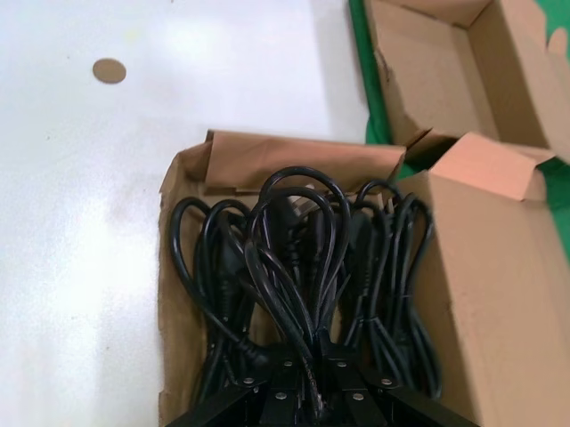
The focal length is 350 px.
**Is it the spot at pixel (x=17, y=335) or the spot at pixel (x=386, y=306) that's farther from the camera?**
spot at pixel (x=386, y=306)

**Along the viewing direction, how far away is the spot at pixel (x=472, y=363) in millimeters? Digits only.**
274

**Do you think the spot at pixel (x=280, y=40) or the spot at pixel (x=133, y=282) is closer to the camera?**
spot at pixel (x=133, y=282)

